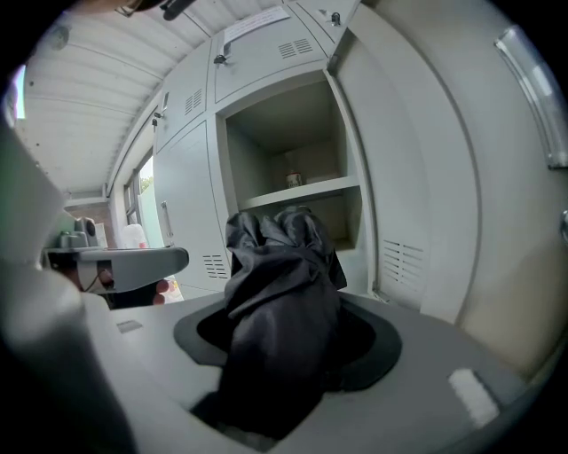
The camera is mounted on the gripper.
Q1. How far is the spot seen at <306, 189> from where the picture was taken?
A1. About 10.1 in.

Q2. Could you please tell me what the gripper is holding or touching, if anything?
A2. A bundle of dark fabric

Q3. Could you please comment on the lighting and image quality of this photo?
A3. The scene is lit by soft daylight, with strong fisheye distortion, dark corners and some blur near the edges.

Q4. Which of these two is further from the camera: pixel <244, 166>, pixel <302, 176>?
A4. Pixel <302, 176>.

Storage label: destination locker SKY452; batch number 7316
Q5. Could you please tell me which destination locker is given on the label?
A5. SKY452

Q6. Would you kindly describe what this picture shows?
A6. A wide-angle view shows a bundle of dark fabric in front of light grey metal lockers, one of which is open with a small can-like item on its shelf, while part of a hand and a window are visible to the left.

